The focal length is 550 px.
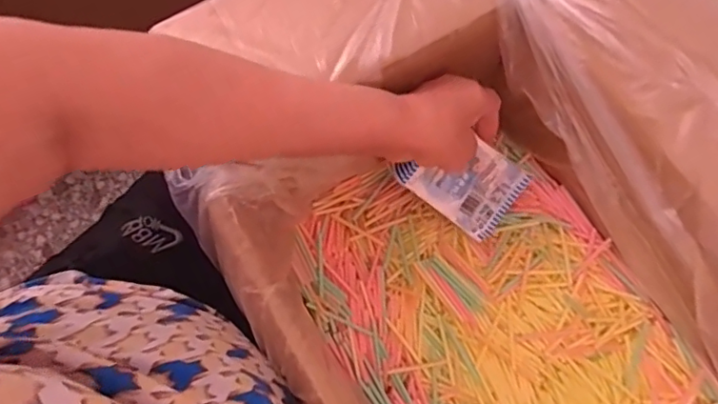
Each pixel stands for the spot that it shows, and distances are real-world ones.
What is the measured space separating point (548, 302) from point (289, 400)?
0.25 metres

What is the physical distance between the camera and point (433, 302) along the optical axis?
0.51 metres

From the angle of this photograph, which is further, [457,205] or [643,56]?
[457,205]

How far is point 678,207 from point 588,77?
102mm

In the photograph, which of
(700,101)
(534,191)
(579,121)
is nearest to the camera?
(700,101)

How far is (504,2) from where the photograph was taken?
1.293 feet

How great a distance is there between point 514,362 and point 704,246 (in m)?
0.20

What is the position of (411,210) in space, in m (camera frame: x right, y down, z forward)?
(0.051, 0.008, 0.535)

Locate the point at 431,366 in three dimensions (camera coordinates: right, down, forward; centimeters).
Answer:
(6.4, 14.5, 48.5)

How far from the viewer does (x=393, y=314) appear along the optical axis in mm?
502

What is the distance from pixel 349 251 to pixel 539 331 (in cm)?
18.6

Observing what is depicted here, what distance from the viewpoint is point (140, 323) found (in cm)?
33.7

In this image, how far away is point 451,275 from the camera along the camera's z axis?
1.666 feet

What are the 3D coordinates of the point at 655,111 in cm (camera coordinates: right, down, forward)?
(18.5, -5.6, 34.3)

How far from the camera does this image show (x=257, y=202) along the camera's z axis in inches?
15.08

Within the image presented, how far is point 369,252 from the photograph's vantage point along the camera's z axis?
1.727 ft

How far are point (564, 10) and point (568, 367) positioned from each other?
0.965 ft

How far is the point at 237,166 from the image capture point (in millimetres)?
377

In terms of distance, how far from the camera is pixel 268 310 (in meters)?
0.35

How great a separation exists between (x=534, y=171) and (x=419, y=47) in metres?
0.20

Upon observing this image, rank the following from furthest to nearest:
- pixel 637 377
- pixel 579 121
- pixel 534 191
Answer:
pixel 534 191
pixel 637 377
pixel 579 121

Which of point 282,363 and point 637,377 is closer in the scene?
point 282,363

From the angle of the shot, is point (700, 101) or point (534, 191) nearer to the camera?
point (700, 101)
